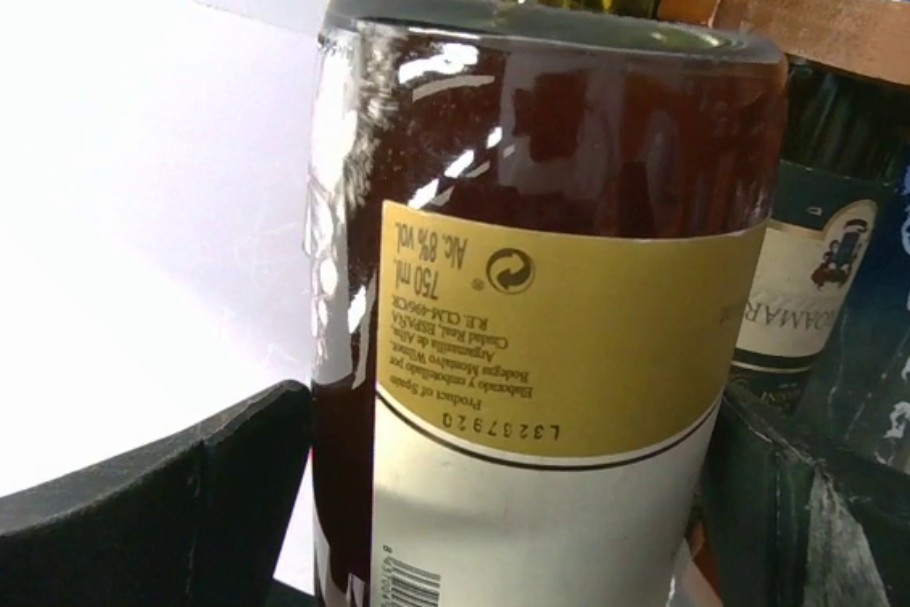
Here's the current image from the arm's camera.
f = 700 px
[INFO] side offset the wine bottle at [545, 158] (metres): 0.008 right
